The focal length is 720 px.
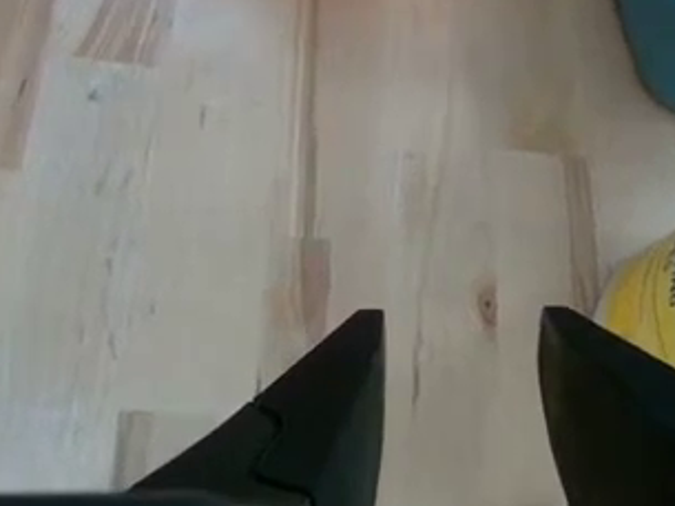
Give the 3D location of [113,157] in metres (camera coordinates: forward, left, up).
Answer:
(0.267, 0.080, 0.034)

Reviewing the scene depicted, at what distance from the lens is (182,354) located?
0.821ft

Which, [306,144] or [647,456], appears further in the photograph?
[306,144]

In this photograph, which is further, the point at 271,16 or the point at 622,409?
the point at 271,16

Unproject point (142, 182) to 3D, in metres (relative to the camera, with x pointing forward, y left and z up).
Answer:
(0.266, 0.069, 0.026)

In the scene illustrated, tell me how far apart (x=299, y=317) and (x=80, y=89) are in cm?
11.7

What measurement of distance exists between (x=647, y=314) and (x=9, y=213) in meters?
0.22

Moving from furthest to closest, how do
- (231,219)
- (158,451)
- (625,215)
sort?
(625,215)
(231,219)
(158,451)

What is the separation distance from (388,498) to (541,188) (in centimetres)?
13.6

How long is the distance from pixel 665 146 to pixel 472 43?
9.8 cm

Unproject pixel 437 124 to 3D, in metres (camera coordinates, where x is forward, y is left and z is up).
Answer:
(0.291, -0.041, 0.053)

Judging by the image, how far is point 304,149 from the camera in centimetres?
27.9

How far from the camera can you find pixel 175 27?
287 millimetres

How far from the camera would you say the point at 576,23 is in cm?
31.8

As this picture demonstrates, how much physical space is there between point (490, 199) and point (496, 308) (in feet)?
0.15

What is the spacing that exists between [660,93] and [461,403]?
16.7 cm

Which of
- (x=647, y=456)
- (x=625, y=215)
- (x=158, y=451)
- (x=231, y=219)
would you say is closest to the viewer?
(x=647, y=456)

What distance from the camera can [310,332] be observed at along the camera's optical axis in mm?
259

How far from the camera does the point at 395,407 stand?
255 mm

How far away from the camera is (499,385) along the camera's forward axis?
0.26 m

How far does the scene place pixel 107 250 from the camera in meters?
0.26

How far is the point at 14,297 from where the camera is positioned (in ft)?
0.81

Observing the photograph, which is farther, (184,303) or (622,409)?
(184,303)
